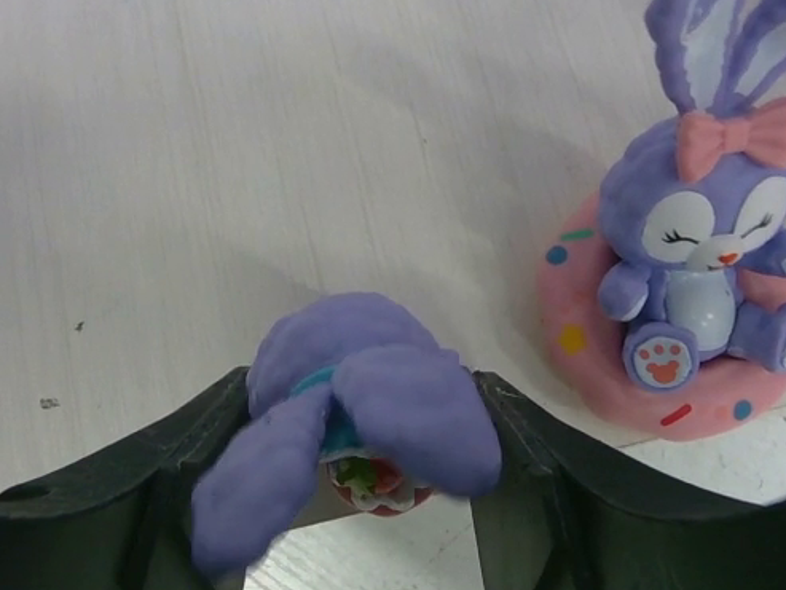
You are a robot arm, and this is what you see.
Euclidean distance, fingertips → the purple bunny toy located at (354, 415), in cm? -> 5 cm
